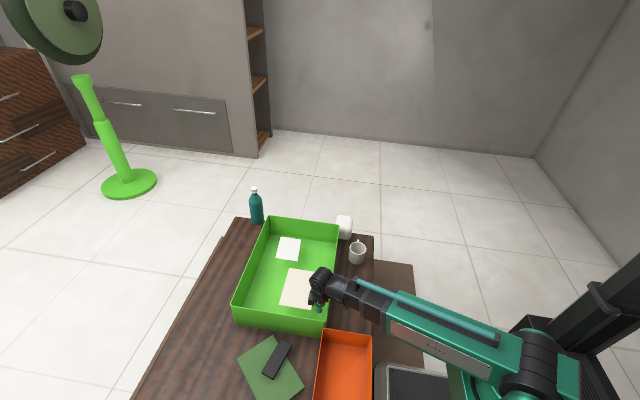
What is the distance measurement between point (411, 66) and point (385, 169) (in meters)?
0.961

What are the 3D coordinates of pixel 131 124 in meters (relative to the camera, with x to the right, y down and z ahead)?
(-1.768, -0.708, 2.719)

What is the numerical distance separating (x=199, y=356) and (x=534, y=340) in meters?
1.034

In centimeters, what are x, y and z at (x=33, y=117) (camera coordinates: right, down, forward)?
(-227.7, -65.6, 230.4)

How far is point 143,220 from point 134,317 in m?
0.779

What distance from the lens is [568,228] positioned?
2236 mm

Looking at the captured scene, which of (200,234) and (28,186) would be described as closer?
(200,234)

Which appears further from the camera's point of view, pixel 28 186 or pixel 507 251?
pixel 28 186

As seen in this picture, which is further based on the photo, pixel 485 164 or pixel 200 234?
pixel 485 164

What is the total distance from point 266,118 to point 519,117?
97.49 inches

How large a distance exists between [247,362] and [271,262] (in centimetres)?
45.2

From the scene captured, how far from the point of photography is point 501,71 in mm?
2568

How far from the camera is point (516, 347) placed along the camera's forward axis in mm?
642

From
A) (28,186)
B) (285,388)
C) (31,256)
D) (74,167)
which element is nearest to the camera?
(285,388)

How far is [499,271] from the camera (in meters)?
1.887

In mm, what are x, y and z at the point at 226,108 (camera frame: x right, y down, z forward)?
(-800, -783, 2480)

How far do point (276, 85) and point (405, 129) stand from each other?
1407mm

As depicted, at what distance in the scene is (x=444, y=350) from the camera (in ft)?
2.275

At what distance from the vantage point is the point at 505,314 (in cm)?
165.5

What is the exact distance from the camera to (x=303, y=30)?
259.7cm

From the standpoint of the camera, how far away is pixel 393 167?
109.41 inches

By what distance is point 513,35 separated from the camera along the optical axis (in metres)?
2.390

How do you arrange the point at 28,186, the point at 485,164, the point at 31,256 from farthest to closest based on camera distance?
the point at 485,164
the point at 28,186
the point at 31,256
